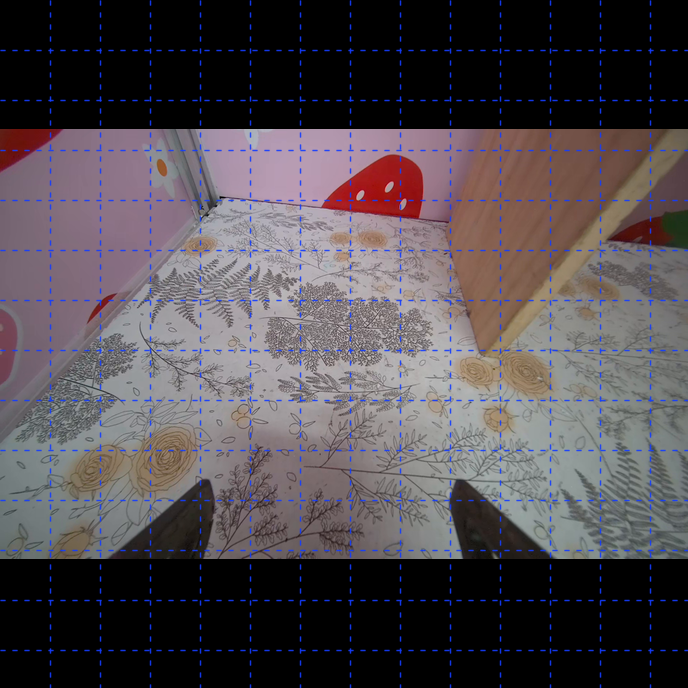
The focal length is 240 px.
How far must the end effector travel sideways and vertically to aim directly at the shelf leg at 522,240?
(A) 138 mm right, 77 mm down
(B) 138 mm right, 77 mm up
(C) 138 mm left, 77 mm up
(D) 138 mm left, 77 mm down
B
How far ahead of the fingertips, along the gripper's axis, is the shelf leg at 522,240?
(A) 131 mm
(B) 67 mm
A
